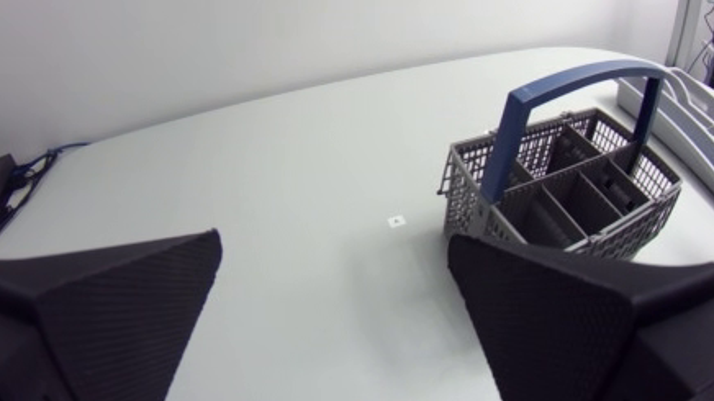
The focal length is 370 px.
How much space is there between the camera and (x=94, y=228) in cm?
43.4

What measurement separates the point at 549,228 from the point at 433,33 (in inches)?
21.44

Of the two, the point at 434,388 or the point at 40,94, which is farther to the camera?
the point at 40,94

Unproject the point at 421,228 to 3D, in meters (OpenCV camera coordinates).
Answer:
(0.074, 0.033, 0.421)

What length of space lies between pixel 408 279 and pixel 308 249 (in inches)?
4.50

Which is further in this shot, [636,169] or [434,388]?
[636,169]

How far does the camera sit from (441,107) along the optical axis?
1.986 feet

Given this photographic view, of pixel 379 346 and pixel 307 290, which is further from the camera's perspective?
pixel 307 290

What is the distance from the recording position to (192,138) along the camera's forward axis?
0.584m

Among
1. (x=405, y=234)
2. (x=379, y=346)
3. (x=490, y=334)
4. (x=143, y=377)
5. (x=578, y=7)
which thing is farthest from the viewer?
(x=578, y=7)

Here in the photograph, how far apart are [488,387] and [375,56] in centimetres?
62.0

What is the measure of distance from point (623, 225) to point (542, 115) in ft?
1.229

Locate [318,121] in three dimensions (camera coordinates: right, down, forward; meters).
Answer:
(-0.063, -0.128, 0.594)

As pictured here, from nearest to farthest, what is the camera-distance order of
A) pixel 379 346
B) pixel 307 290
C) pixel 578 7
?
pixel 379 346 → pixel 307 290 → pixel 578 7

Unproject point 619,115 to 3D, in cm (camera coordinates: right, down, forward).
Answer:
(50.0, -14.0, 56.1)

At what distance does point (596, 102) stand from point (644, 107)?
1.175 feet

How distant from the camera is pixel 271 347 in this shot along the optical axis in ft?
1.061

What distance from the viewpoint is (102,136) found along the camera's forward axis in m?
0.613

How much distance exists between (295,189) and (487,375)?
32.2 centimetres

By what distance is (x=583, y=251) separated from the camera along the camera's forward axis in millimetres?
254

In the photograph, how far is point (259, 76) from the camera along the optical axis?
0.651 m

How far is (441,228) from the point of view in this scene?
418mm

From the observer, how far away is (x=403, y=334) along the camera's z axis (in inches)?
12.94
